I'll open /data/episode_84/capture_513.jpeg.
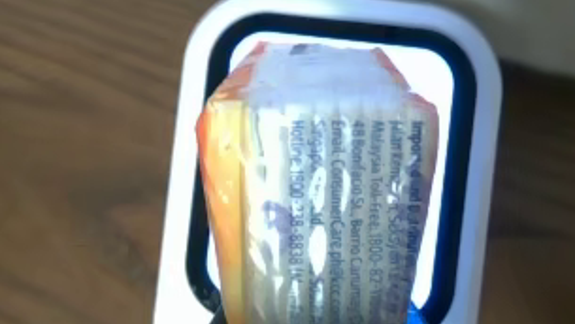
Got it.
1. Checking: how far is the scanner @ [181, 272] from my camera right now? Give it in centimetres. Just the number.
16.9
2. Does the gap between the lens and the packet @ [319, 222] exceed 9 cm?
No.
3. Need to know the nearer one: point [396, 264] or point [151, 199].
point [396, 264]
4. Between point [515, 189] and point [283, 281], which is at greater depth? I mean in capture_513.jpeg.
point [515, 189]
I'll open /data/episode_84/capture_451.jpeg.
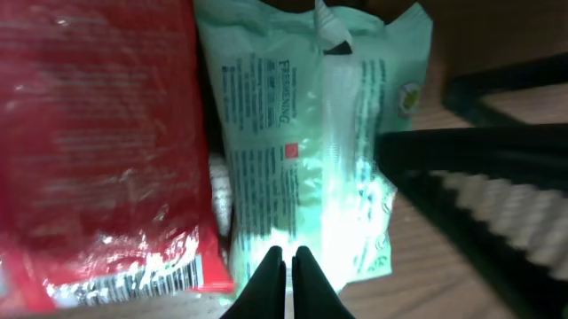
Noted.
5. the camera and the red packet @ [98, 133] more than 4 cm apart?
Yes.
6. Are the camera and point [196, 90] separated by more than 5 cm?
Yes.
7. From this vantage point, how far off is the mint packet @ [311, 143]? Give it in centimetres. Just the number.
9.9
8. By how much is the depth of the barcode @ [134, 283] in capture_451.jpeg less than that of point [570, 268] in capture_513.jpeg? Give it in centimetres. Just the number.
13.4
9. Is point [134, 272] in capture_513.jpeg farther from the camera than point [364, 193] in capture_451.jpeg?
Yes.
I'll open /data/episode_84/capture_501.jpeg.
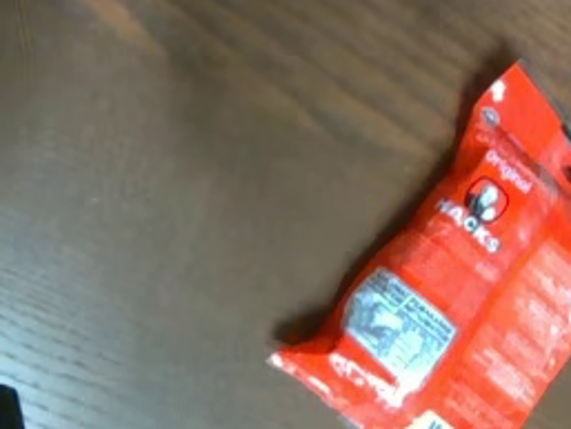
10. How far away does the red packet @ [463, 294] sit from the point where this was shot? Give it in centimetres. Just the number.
29.5
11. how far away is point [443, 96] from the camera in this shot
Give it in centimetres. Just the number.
32.5
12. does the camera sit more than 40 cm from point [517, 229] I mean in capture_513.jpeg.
No.
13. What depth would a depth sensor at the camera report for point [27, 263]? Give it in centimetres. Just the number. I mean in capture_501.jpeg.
28.9
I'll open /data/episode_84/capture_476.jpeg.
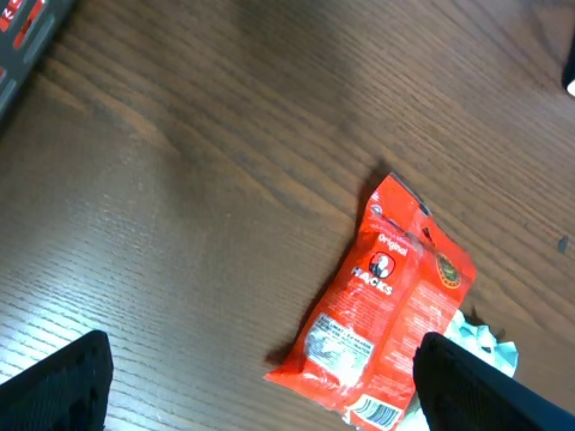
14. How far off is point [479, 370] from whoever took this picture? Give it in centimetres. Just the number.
7.5
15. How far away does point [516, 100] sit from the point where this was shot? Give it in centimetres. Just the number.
34.2
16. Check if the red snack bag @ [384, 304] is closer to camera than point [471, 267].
Yes.
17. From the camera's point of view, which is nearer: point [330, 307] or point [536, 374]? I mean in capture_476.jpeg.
point [330, 307]
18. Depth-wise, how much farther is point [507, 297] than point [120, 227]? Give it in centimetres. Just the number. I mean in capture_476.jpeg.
10.8
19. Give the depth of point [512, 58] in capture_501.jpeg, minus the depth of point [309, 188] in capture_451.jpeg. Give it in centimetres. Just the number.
22.8
